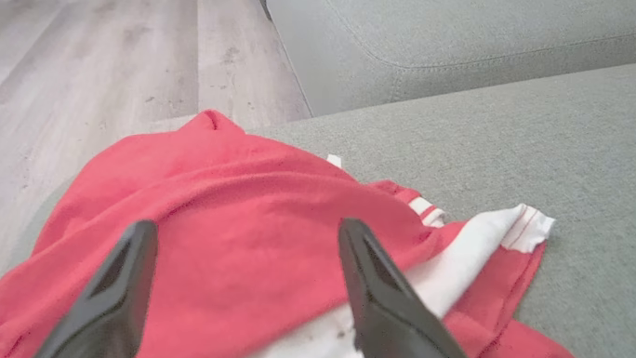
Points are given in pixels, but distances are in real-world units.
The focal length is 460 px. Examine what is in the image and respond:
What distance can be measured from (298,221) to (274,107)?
41.72 inches

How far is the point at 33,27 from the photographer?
2005 millimetres

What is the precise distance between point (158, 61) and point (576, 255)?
150.5 centimetres

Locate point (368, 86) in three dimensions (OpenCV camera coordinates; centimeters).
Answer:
(6.5, -12.4, 63.0)

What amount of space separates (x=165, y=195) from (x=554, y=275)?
0.668ft

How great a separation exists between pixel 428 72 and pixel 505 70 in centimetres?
9.5

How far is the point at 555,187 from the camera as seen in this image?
1.013ft

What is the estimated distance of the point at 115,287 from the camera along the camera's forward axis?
76 mm

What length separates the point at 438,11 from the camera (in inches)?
25.79

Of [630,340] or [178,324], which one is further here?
[630,340]

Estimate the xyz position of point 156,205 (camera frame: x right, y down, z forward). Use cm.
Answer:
(-6.5, 1.1, 17.7)

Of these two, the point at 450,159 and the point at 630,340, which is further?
the point at 450,159

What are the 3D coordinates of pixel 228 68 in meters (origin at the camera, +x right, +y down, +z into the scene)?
(-0.286, -0.353, 1.440)

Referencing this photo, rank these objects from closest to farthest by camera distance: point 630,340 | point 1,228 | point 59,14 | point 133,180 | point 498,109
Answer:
1. point 133,180
2. point 630,340
3. point 498,109
4. point 1,228
5. point 59,14

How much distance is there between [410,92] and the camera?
0.60 meters

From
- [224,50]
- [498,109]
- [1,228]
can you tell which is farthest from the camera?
[224,50]

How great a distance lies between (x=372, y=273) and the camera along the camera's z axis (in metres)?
0.09

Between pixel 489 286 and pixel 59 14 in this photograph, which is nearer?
pixel 489 286

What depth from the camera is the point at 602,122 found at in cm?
37.1

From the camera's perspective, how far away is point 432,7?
2.184 feet

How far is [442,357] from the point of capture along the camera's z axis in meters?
0.07

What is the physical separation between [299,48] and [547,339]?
33.52 inches

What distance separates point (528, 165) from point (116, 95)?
4.257ft
